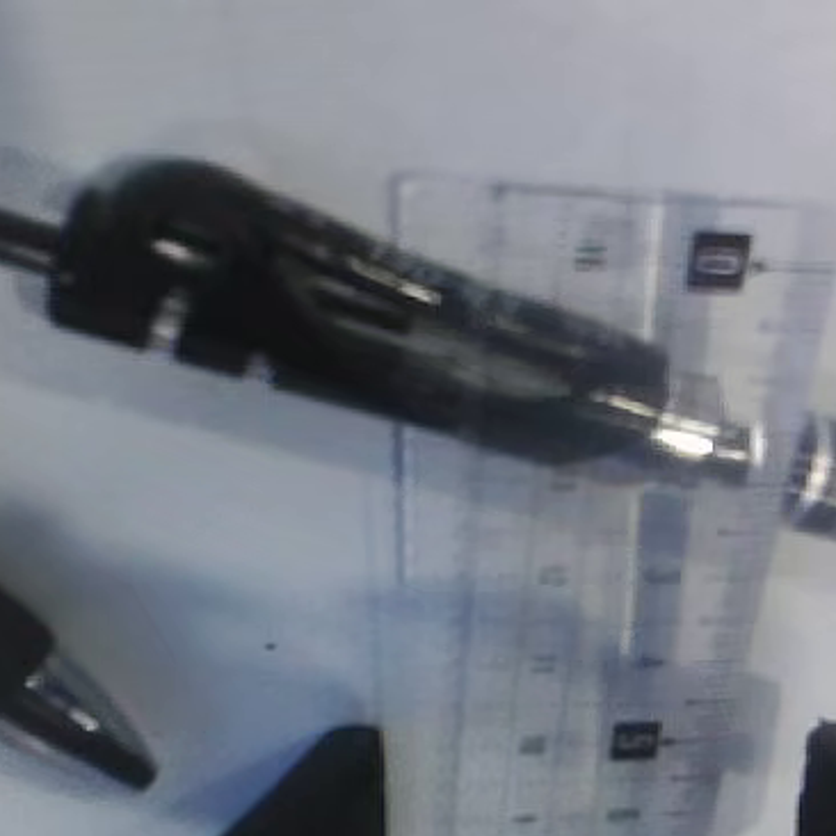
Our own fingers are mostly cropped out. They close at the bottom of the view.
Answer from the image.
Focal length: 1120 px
In the wrist camera's image, what's the vertical gap between the translucent ruler at (597, 686) and the gripper's pointing direction?
1.4 centimetres up
Right or left: which way to slide the gripper toward the black pen at (412, 320)?
Left
